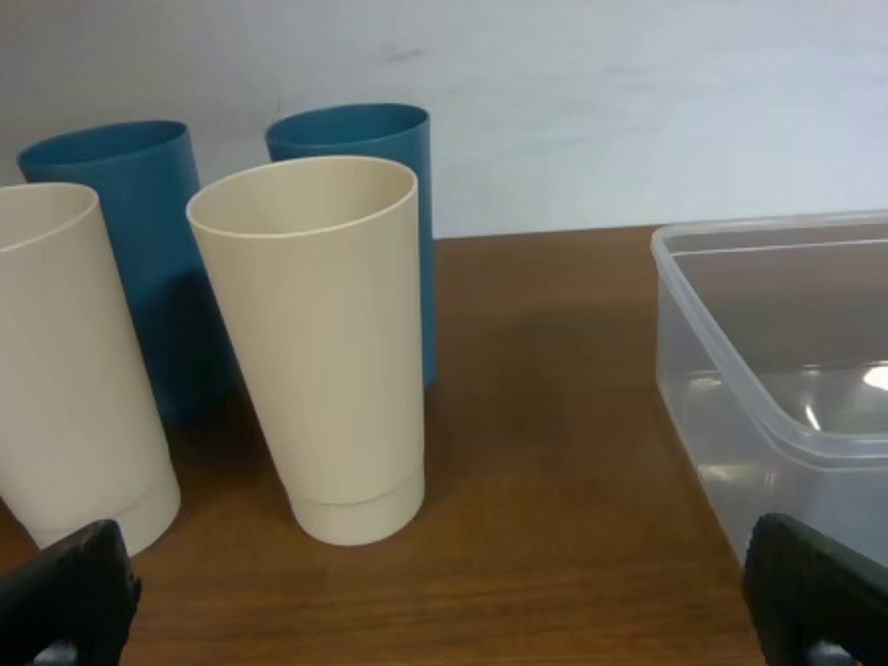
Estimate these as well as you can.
Report the 3D vector pointing from the gripper's fingertips to the blue cup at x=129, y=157. Axes: x right, y down, z forward. Units: millimeters. (-160, -118, 229)
